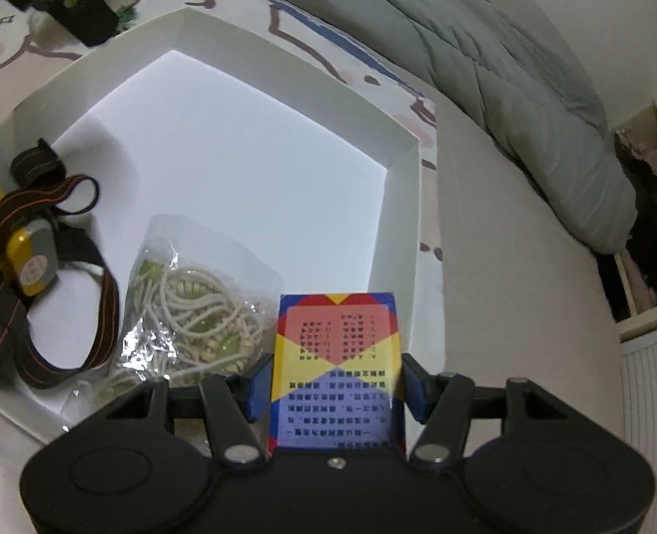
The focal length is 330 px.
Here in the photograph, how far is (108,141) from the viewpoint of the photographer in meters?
0.175

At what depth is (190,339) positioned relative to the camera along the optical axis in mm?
137

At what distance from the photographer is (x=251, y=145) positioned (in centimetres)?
24.1

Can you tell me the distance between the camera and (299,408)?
116 millimetres

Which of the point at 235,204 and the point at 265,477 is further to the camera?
the point at 235,204

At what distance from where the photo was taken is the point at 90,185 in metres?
0.157

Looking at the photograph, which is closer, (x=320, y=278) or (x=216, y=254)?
(x=216, y=254)

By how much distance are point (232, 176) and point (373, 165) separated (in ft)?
0.499

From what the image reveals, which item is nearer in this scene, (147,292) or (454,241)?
(147,292)

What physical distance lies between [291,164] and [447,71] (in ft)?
1.637

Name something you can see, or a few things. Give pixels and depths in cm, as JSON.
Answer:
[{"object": "small flat box", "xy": [337, 366], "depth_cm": 12.4}]

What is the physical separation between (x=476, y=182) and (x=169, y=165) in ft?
1.476

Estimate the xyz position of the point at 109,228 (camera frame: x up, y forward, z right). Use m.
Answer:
(0.024, 0.157, -0.127)

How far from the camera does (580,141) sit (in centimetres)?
64.7

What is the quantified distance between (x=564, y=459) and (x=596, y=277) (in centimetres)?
106.4

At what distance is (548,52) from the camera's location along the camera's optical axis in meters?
0.645

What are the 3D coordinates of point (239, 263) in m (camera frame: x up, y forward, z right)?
(0.002, 0.189, -0.053)

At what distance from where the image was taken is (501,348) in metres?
0.330
